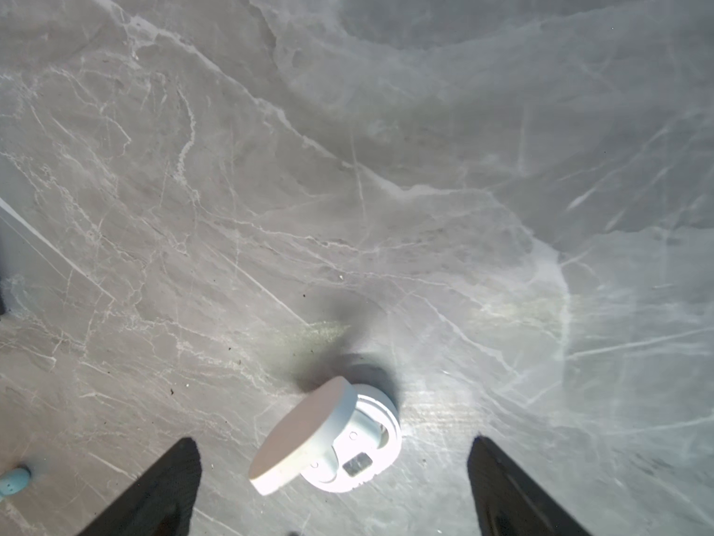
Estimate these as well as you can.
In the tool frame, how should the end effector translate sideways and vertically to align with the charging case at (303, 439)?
left 0.4 in, down 0.8 in
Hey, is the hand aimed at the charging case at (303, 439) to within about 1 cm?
no
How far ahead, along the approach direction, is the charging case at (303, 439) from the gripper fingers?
about 0.8 in
